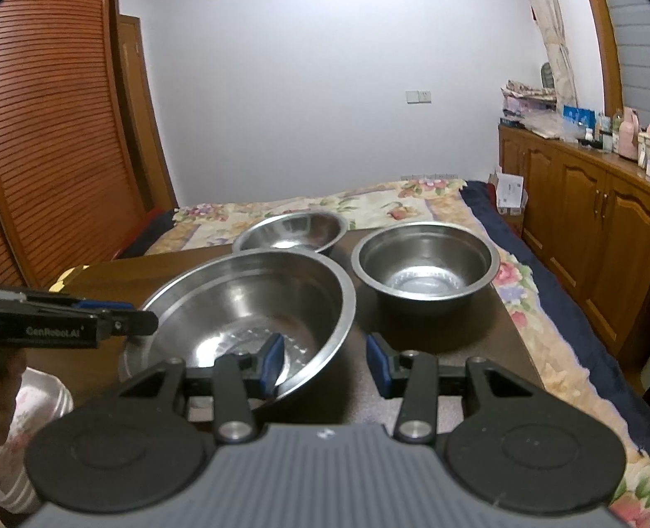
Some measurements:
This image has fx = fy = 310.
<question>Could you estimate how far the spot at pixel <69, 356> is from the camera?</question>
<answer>0.26 m.</answer>
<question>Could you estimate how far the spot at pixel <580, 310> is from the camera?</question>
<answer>0.56 m.</answer>
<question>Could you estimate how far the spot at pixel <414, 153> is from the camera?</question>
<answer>1.99 m.</answer>
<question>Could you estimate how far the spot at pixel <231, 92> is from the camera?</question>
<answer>1.89 m.</answer>
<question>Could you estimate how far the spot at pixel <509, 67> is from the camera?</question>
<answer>1.54 m.</answer>
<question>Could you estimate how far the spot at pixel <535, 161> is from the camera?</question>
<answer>1.38 m.</answer>
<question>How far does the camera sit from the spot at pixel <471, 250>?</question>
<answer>0.27 m.</answer>
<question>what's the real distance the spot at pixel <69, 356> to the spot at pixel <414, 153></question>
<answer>2.15 m.</answer>
